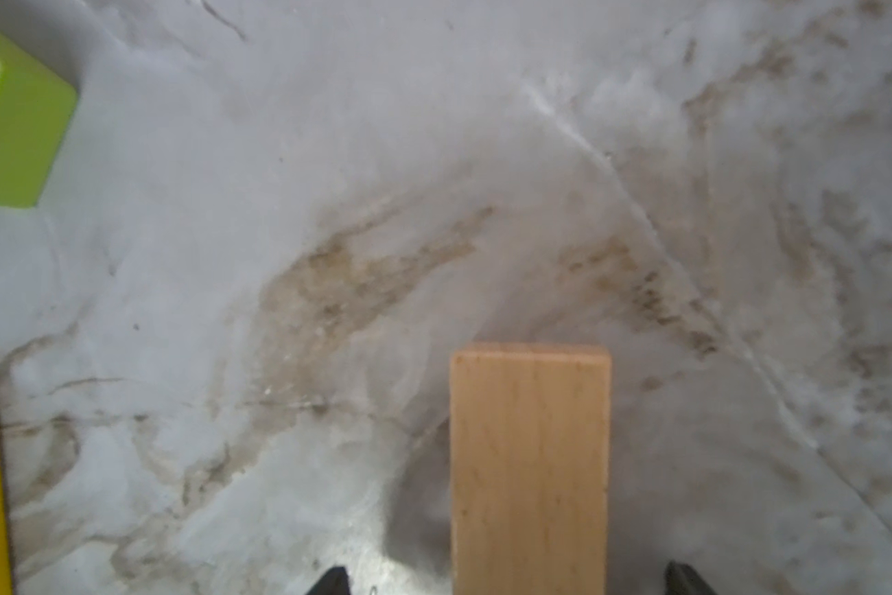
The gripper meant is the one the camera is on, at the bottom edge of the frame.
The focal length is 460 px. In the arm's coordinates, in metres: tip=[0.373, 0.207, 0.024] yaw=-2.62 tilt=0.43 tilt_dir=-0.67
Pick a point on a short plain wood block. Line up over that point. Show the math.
Short plain wood block: pixel (527, 525)
Where the gripper would land: (513, 592)
Error right in the picture ≈ 0.004 m
Error up in the picture ≈ 0.017 m
Picture right, in the arm's axes = (cos(yaw), sin(yaw)) = (cos(-2.62), sin(-2.62)) = (-0.867, -0.498)
Picture up, in the arm's axes = (-sin(yaw), cos(yaw)) = (0.498, -0.867)
Move = error right × picture right + error up × picture up = 0.004 × (-0.867, -0.498) + 0.017 × (0.498, -0.867) = (0.005, -0.017) m
New position = tip + move = (0.373, 0.207) + (0.005, -0.017) = (0.378, 0.190) m
Length of the move = √(0.005² + (-0.017)²) = 0.018 m
Lined up to begin with (within 0.02 m)? 0.018 < 0.02, so yes
